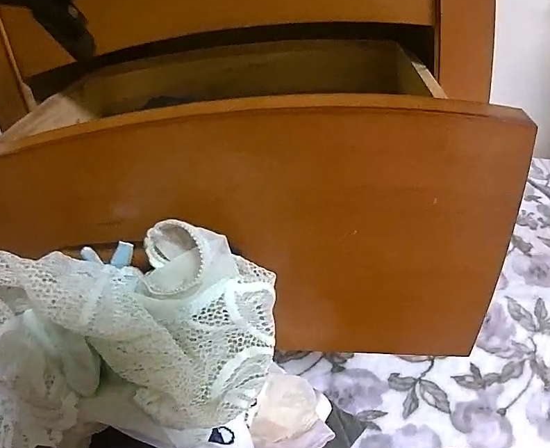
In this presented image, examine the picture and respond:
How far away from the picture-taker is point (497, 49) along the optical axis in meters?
0.61

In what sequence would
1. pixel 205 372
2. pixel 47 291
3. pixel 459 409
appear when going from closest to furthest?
pixel 47 291 → pixel 205 372 → pixel 459 409

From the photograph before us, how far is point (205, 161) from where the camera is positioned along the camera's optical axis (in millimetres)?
179

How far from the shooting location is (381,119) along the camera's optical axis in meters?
0.16

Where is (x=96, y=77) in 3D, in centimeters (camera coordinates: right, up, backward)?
(-20.5, 18.6, -46.2)

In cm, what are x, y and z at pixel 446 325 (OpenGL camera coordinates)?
(9.5, -5.1, -21.6)

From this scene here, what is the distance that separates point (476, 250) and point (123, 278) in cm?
15.8

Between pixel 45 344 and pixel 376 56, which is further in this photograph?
pixel 376 56

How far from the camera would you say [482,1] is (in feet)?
0.90

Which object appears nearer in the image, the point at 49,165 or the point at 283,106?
the point at 283,106

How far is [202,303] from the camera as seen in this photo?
15.7 centimetres

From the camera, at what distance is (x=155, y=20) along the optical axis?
32.6cm

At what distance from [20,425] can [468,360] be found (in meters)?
0.37

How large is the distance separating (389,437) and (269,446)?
6.29 inches

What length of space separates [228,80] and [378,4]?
0.21m

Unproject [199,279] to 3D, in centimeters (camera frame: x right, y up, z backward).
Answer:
(-2.8, -2.0, -15.8)

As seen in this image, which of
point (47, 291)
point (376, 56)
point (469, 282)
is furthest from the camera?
point (376, 56)

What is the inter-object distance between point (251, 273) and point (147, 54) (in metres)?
0.39

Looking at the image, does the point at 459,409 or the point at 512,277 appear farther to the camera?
the point at 512,277

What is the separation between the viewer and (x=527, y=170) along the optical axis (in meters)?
0.16

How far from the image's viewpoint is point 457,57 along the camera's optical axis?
306 mm

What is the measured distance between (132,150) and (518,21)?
69.5 centimetres

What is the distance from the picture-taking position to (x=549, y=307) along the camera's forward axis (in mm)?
399
